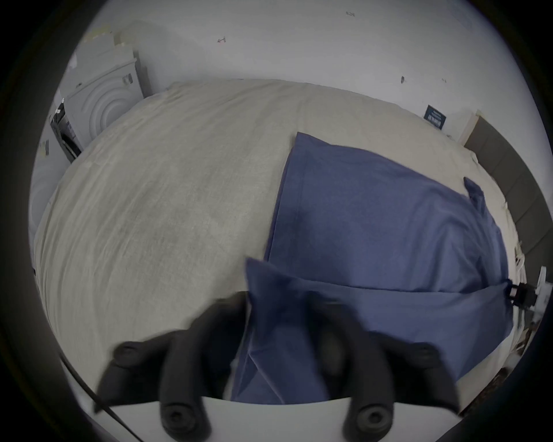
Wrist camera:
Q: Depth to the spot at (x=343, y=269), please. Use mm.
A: The camera is 132 millimetres from the spot at (x=343, y=269).
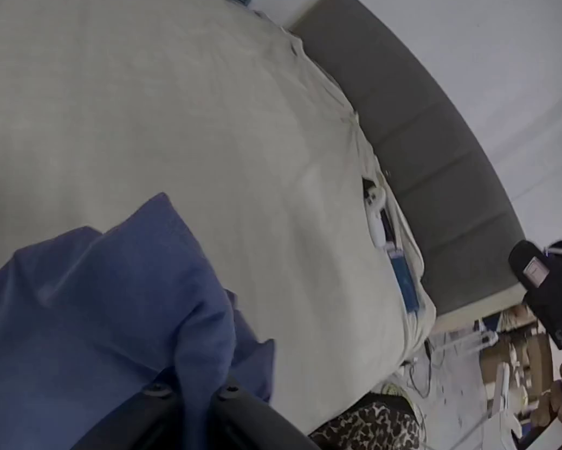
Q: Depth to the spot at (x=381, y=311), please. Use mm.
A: The camera is 575 millimetres from the spot at (x=381, y=311).
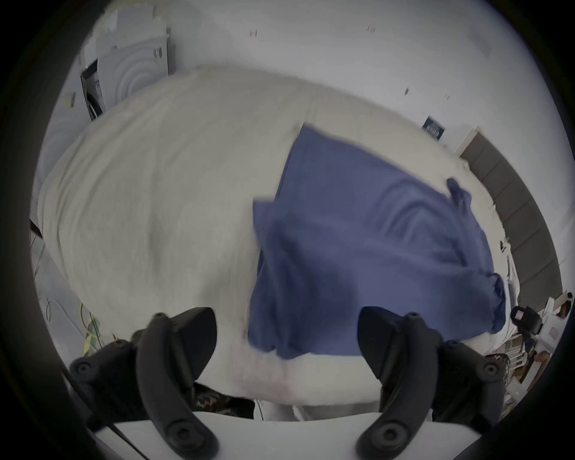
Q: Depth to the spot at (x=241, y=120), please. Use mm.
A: The camera is 281 millimetres from the spot at (x=241, y=120).
